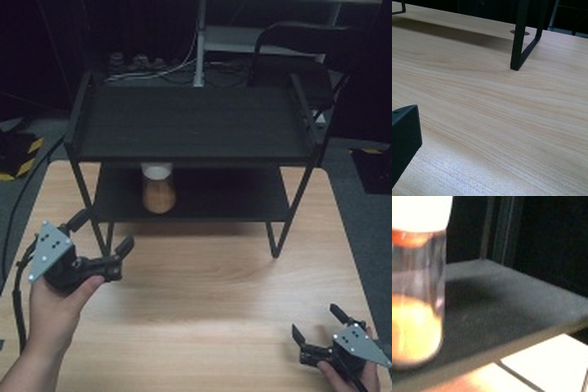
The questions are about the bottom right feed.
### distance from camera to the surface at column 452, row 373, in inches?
Roughly 9.7 inches

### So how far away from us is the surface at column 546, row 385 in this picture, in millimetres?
Roughly 543 millimetres

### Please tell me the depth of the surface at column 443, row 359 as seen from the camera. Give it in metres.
Roughly 0.248 metres

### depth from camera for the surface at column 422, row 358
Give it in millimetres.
Roughly 229 millimetres

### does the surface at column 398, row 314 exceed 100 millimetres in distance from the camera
Yep

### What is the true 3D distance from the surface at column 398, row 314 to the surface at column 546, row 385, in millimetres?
Roughly 382 millimetres

